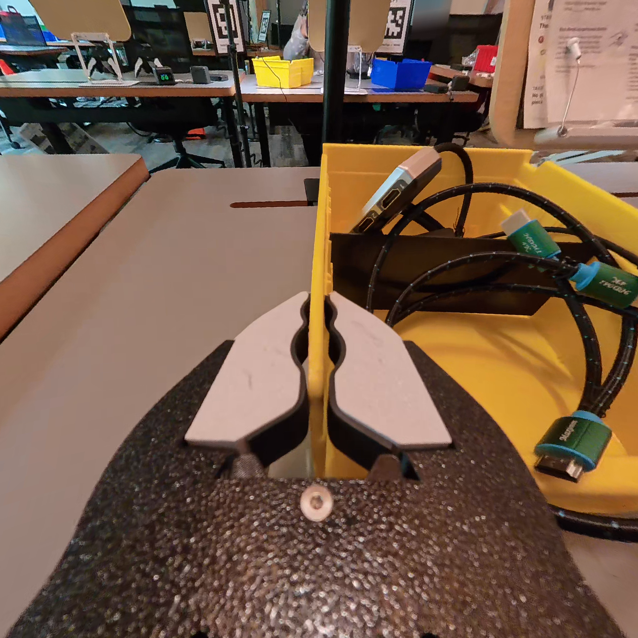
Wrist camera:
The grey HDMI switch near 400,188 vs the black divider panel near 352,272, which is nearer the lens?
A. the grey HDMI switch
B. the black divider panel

A

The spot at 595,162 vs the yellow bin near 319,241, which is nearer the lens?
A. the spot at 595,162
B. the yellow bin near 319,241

B

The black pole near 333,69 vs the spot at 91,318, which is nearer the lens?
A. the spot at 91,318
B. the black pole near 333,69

A

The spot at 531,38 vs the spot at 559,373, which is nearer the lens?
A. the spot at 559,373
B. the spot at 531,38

A

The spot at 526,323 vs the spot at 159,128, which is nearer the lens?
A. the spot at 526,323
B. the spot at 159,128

A

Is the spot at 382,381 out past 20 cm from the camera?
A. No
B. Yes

A

